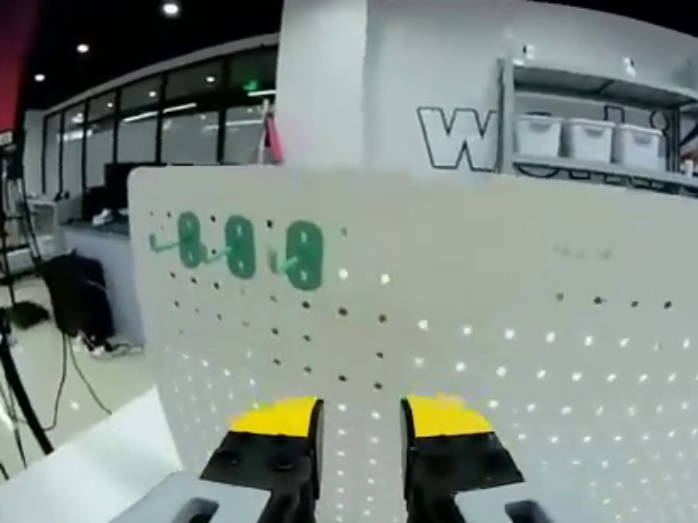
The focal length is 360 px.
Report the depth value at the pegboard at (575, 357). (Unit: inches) 7.0 in from the camera.
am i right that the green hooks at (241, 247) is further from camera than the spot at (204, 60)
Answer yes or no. No
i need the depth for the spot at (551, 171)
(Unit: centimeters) I'd estimate 208.8 cm.
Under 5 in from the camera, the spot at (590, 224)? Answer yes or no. No
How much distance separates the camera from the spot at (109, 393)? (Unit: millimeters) I'd say 1518 mm.
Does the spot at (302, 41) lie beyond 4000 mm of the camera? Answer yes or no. No
